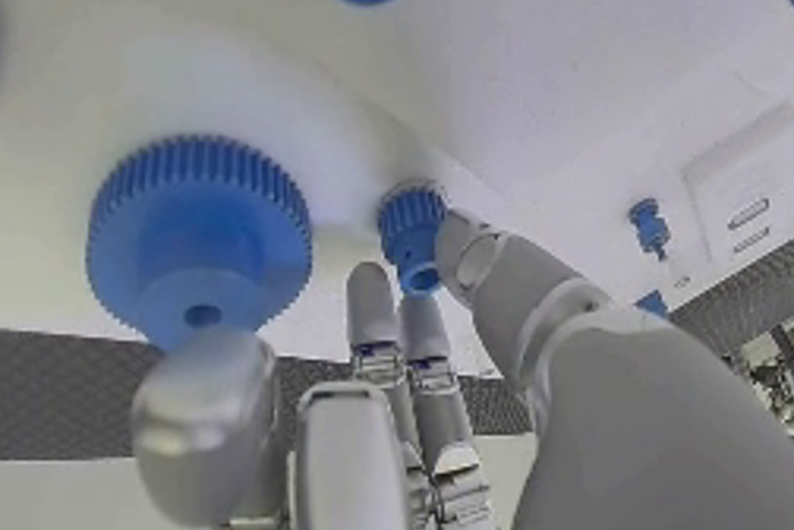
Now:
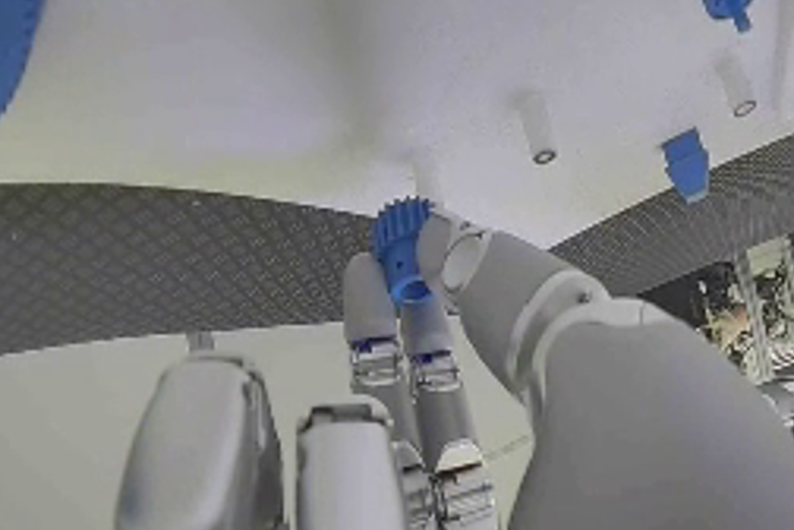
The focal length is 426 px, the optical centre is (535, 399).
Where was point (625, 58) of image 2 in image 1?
[598, 271]
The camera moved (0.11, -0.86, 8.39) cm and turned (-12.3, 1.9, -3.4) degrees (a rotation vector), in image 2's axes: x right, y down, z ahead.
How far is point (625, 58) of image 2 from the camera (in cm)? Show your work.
Match in image 1: (598, 271)
Lens distortion: too large to triangulate
Estimated depth ~ 12.1 cm
